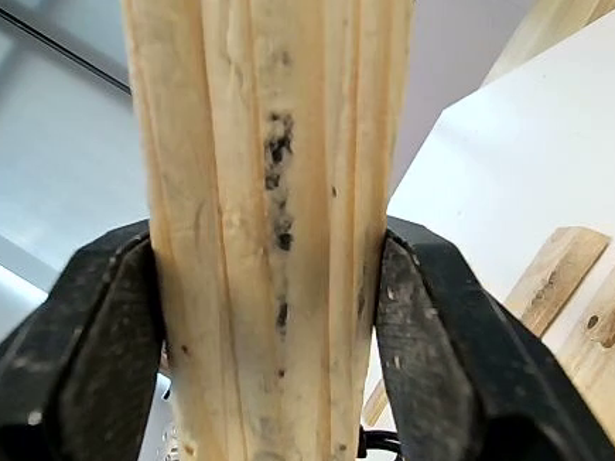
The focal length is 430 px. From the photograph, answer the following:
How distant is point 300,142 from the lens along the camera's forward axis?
6.7 cm

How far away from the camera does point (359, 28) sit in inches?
2.58

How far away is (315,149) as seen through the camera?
0.222ft

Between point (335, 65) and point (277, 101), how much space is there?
1.0 cm

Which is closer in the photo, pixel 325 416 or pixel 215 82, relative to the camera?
pixel 215 82

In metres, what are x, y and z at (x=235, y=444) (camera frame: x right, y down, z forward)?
(-0.015, 0.044, 0.090)

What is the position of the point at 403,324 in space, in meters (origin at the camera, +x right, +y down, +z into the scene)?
(0.016, 0.016, 0.075)

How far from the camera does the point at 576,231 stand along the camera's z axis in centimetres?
31.7

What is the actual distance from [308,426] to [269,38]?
74 mm

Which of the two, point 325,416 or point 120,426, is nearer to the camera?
point 120,426

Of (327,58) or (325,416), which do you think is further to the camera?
(325,416)

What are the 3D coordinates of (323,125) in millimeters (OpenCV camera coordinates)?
(2, -16, 67)

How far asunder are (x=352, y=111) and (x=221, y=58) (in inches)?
0.86

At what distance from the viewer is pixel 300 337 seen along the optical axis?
8.0cm

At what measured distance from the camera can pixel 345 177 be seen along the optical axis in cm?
7.1

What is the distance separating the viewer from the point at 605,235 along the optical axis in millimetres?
310

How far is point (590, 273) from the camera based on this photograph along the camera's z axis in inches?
12.34

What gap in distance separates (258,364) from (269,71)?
0.053 metres

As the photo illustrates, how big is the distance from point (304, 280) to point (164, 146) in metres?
0.033

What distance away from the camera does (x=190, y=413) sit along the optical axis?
87 mm

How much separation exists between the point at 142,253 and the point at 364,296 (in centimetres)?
4.1
